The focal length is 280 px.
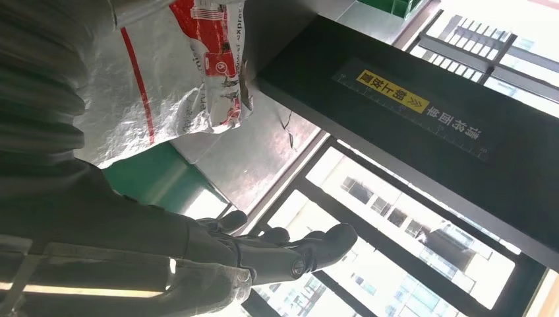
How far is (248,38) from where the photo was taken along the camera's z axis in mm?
317
